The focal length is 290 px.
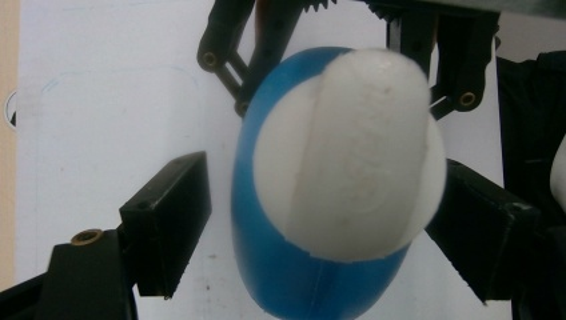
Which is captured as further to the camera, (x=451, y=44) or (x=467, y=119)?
(x=467, y=119)

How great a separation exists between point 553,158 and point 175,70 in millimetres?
466

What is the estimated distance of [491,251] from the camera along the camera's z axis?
0.271 ft

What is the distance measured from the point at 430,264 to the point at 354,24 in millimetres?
250

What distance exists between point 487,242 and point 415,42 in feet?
0.201

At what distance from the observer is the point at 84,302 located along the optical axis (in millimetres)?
61

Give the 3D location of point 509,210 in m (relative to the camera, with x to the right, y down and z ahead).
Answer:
(0.061, 0.013, 0.078)

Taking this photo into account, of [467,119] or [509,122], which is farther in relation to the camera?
[509,122]

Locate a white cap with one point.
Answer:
[347,152]

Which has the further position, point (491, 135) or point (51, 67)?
point (51, 67)

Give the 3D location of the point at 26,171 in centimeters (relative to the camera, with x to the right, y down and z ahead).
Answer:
(-27.7, 1.2, 31.0)

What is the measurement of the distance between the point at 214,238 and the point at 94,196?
13.6 centimetres

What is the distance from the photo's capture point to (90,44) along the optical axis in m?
0.311

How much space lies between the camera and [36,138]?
0.310 metres

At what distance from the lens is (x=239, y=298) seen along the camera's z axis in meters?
0.288

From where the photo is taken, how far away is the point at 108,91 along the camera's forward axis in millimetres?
307

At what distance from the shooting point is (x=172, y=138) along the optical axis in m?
0.301

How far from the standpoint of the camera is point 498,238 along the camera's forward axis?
80mm
